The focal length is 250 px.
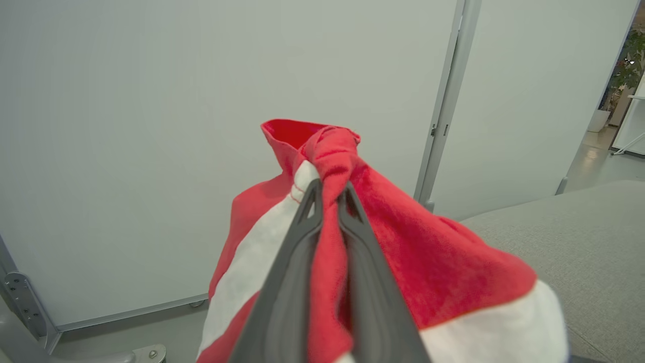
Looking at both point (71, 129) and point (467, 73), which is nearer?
point (71, 129)

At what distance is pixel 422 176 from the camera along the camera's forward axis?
2.501 ft

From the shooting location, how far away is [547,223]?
500mm

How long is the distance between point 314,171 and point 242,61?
1.364ft

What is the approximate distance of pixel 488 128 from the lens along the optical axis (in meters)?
0.792

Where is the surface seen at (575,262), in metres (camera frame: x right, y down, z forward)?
(0.421, 0.148, 0.391)

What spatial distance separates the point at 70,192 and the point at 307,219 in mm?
539

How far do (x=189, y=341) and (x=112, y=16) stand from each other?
0.658 m

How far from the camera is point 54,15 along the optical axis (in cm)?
31.2

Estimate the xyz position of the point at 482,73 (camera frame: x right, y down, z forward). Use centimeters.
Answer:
(45.8, -28.9, 69.3)

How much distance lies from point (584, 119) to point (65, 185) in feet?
5.688

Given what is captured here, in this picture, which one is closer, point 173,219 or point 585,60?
point 173,219

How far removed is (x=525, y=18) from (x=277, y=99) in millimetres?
754

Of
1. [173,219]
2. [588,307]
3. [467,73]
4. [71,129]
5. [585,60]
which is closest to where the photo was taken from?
[588,307]

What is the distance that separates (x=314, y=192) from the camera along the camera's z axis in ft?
0.307

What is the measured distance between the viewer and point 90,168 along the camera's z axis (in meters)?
0.405

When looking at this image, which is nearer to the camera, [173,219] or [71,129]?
[71,129]

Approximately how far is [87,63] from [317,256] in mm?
486

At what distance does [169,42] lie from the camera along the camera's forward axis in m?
0.383

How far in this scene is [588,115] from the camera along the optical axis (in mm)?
1028

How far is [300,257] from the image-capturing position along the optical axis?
7.0cm

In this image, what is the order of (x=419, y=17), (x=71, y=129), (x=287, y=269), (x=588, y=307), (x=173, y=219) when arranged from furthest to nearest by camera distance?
(x=419, y=17), (x=173, y=219), (x=71, y=129), (x=588, y=307), (x=287, y=269)

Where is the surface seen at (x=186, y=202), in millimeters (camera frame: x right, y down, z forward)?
(-276, 57, 497)
